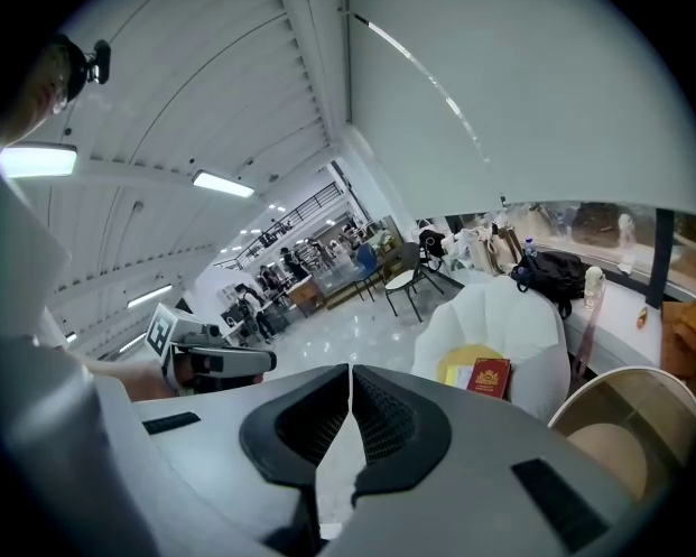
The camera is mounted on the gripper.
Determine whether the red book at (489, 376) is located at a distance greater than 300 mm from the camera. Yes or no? yes
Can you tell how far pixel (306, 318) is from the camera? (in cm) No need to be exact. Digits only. 374
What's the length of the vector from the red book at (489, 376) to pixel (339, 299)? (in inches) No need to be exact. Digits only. 117
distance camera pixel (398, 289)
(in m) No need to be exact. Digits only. 1.59
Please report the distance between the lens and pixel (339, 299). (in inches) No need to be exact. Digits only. 134
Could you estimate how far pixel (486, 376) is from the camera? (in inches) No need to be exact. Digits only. 21
